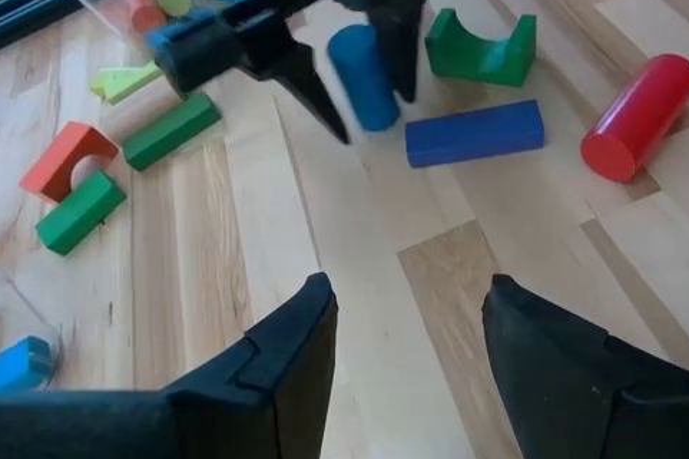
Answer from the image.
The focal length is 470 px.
Question: If the photo is rotated 180 degrees, on which side of the red cylinder at (641,96) does the blue bar appear, right or left?
Answer: right

Question: If the picture were reflected across its vertical centre line, is the red cylinder at (641,96) then to the left or right of the green arch?
Answer: left

Question: If a banner gradually covered the image from the top down, which of the green arch or the blue bar would be hidden first?
Answer: the green arch

Question: If the blue bar slid a bit rightward in the camera's view, would the room between it and the gripper become larger or smaller?
Answer: larger

Question: After a left-right mirror of this image, would the green arch sit in the left or right half?
Answer: left

Question: Tearing strips off a print of this image starting at its bottom, which of the blue bar or the green arch is torn away first?
Answer: the blue bar

